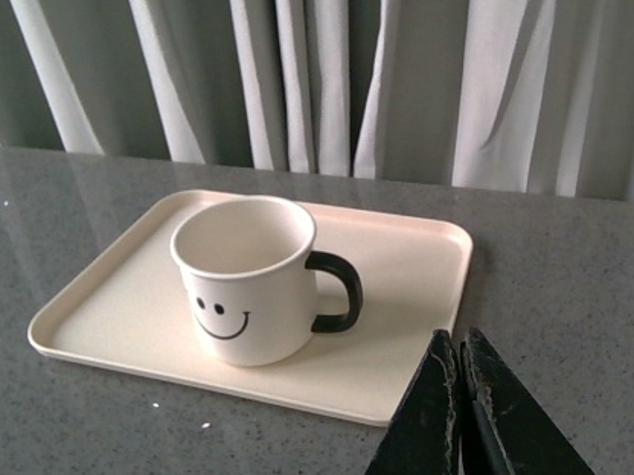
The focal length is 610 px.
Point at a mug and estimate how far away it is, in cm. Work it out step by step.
Location: (244, 253)
Opposite edges: (230, 200), (298, 349)
Apparent span = sqrt((298 - 230)^2 + (349 - 200)^2) = 164 px
Actual span ≈ 11.8 cm
Distance from the camera = focal length * actual span / apparent span = 610 * 11.8 / 164 = 43.9 cm
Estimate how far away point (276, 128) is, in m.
0.644
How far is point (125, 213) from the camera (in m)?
0.595
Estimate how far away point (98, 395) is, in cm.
40.1
